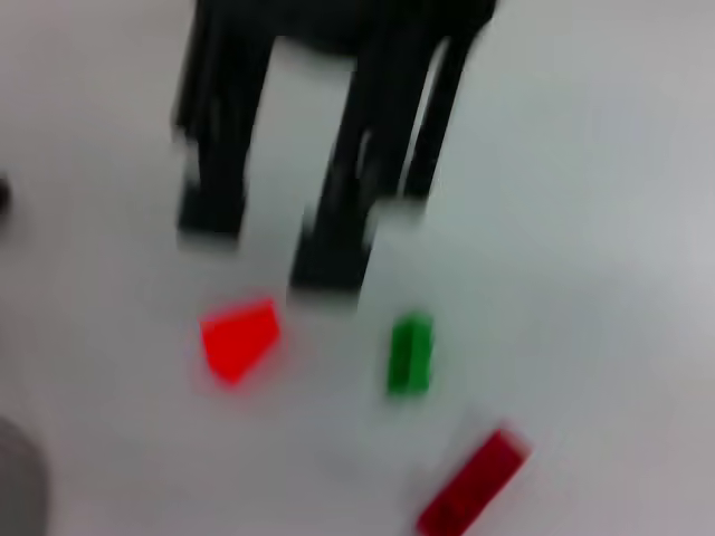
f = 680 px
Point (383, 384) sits 27.5cm from the camera.
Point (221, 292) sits 29.4cm from the camera.
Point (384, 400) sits 27.3cm from the camera.
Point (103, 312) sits 29.3cm from the camera.
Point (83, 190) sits 31.7cm from the camera.
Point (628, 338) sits 27.9cm from the camera.
